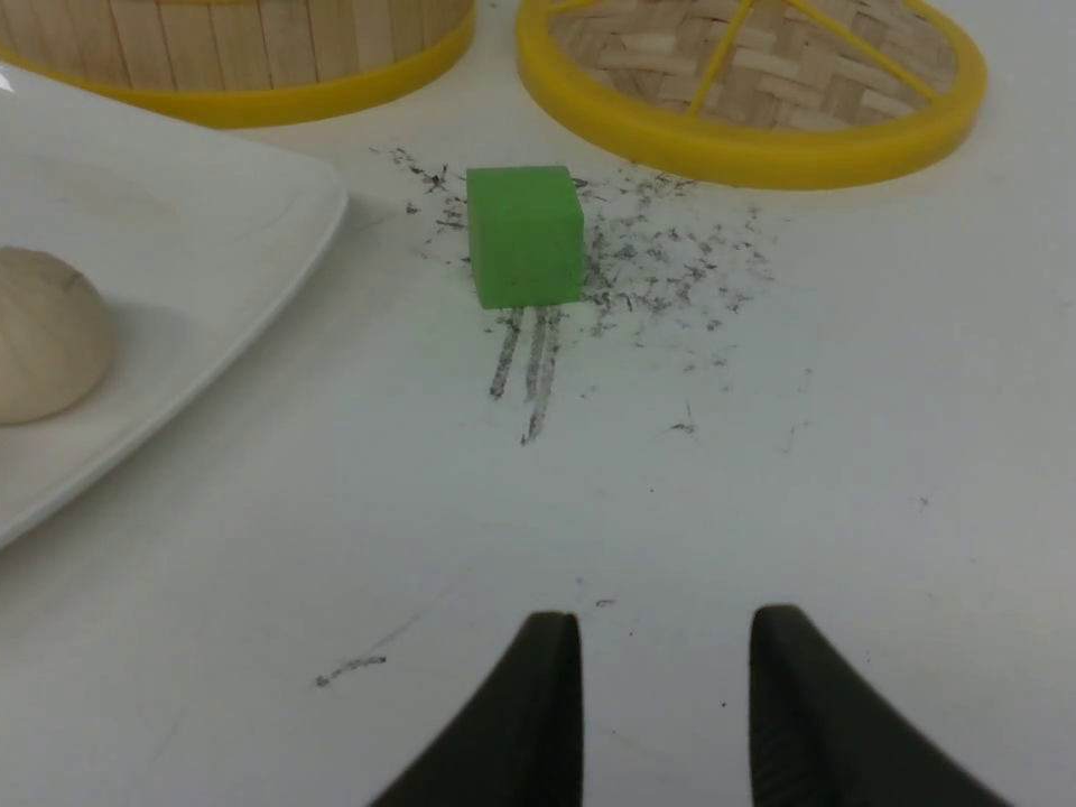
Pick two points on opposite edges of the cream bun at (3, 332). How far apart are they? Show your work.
Physical span: about 4.7 cm
Edge pixels: (3, 248), (3, 424)
Span in pixels = 424 - 248 = 176 px
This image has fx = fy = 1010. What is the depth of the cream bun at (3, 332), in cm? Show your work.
Distance from the camera = focal length * physical span / span in pixels = 1010 * 4.7 / 176 = 27.0 cm
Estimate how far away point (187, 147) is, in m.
0.373
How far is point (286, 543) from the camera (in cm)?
26.6
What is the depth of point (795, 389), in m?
0.326
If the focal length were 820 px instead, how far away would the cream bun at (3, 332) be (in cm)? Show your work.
Distance from the camera = focal length * physical span / span in pixels = 820 * 4.7 / 176 = 21.9 cm
